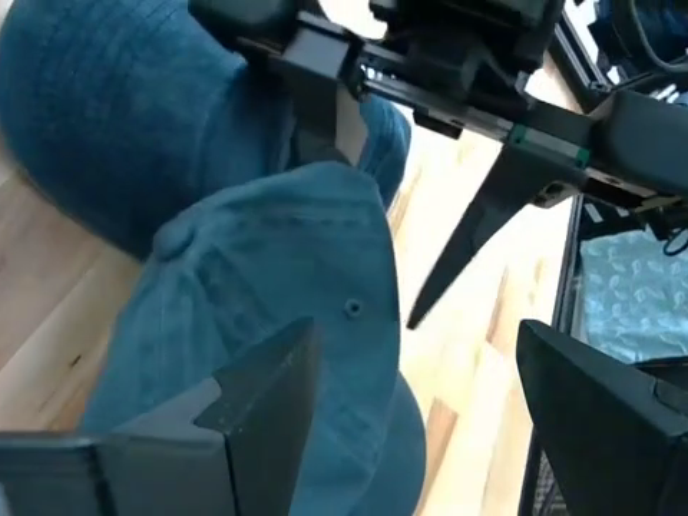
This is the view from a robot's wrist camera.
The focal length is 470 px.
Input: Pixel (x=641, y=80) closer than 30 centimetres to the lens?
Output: no
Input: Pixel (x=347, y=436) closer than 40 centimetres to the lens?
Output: yes
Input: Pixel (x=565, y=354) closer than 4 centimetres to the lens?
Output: no
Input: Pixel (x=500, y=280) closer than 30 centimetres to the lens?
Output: no
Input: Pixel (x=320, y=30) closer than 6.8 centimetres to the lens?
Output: no
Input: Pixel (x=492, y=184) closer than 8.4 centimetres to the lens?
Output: no
